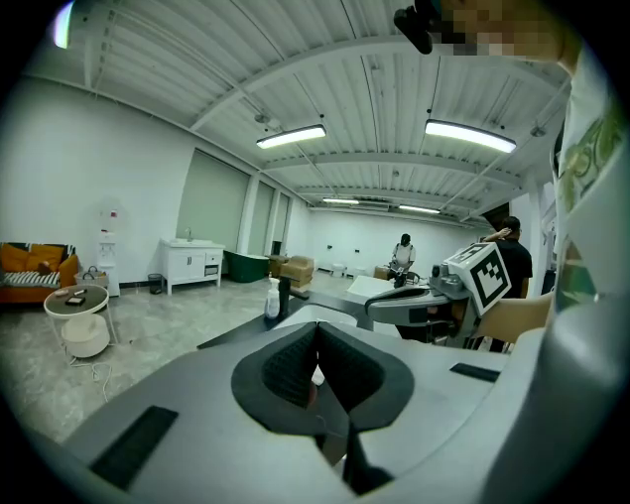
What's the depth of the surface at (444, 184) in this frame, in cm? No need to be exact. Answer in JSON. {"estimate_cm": 279}
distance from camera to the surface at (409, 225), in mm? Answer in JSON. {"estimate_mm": 4669}
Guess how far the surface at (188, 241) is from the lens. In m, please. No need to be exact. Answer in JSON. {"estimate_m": 2.34}
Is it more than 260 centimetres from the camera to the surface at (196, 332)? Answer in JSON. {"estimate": false}
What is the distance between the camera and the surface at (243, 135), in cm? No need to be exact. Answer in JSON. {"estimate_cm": 242}
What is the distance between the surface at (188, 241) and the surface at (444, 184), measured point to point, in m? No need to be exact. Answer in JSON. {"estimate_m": 5.77}
